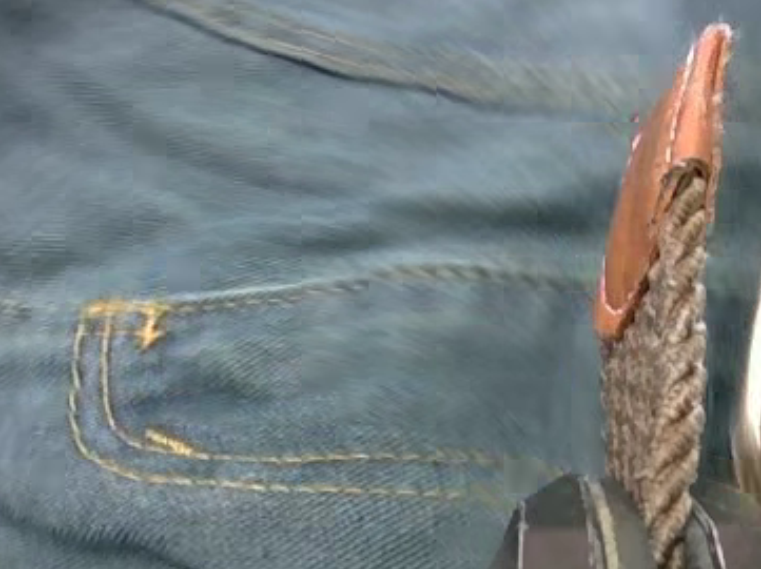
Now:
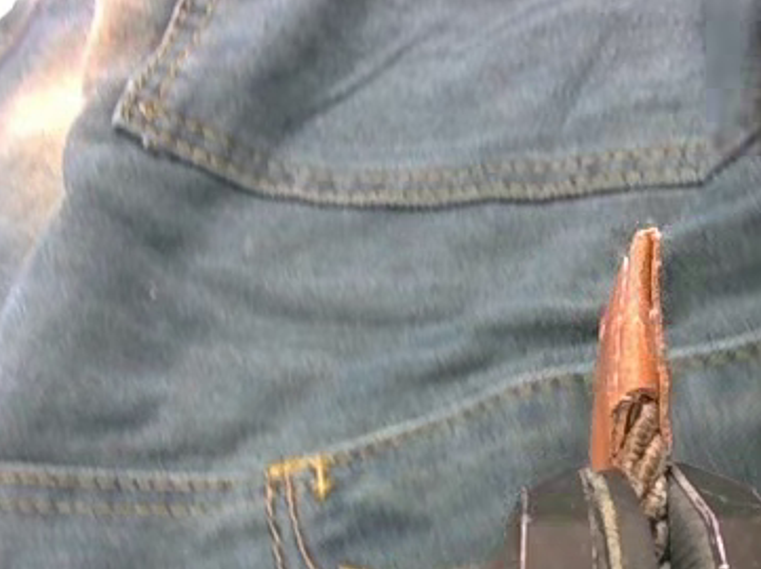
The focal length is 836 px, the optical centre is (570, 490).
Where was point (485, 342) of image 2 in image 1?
[386, 222]
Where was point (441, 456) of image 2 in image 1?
[302, 325]
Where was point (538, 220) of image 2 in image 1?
[472, 123]
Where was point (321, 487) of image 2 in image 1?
[147, 336]
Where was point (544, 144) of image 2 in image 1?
[491, 48]
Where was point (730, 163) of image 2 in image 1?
hidden
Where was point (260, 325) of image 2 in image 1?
[115, 147]
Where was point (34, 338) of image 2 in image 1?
out of view
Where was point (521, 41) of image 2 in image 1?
out of view
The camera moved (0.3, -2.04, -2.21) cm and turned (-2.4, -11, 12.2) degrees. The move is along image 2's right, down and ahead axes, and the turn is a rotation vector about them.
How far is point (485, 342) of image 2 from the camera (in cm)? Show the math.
Match in image 1: (386, 222)
Lens distortion: small
With the camera's turn undone = (386, 222) rotated by (2.4, 11, -12.2) degrees = (492, 219)
Parallax in y = 219 - 342 = -123 px
Pixels from centre = 219 - 490 = -271 px
Depth = (focal length * move down - pixels from centre * move ahead) / parallax = (836 * (-2.04) - (-271) * (-2.21)) / (-123) = (-1705.44 - 598.91) / (-123) = -2304.35 / (-123) = 18.7 cm
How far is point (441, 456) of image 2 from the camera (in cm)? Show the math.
Match in image 1: (302, 325)
Lens distortion: small
With the camera's turn undone = (302, 325) rotated by (2.4, 11, -12.2) degrees = (437, 338)
Parallax in y = 338 - 456 = -118 px
Pixels from centre = 338 - 490 = -152 px
Depth = (focal length * move down - pixels from centre * move ahead) / parallax = (836 * (-2.04) - (-152) * (-2.21)) / (-118) = (-1705.44 - 335.92) / (-118) = -2041.36 / (-118) = 17.3 cm
